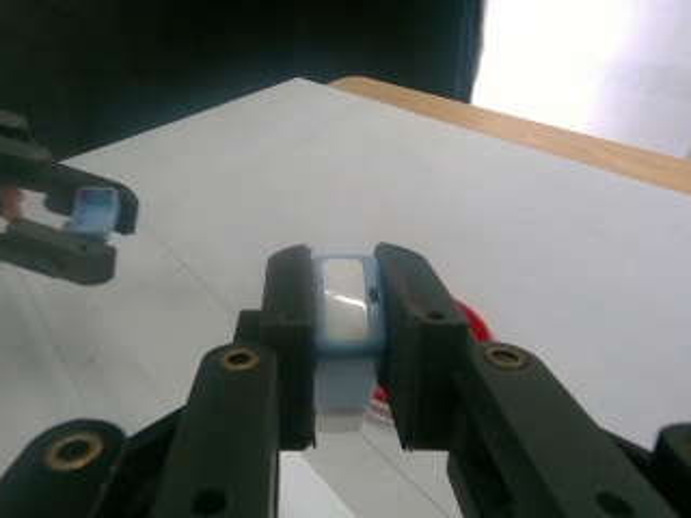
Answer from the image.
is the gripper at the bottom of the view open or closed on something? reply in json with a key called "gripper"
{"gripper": "closed"}
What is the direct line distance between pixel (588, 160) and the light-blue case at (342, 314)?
The segment joining pixel (588, 160) and the light-blue case at (342, 314) has a length of 0.419 m.
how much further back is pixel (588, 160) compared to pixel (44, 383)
Compared with pixel (44, 383), pixel (588, 160) is farther from the lens by 0.198 m.
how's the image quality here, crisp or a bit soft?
a bit soft and grainy
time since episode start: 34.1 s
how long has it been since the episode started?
34.1 s
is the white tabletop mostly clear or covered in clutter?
mostly clear
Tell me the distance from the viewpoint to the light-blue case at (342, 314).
The light-blue case at (342, 314) lies at roughly 0.089 m from the camera.
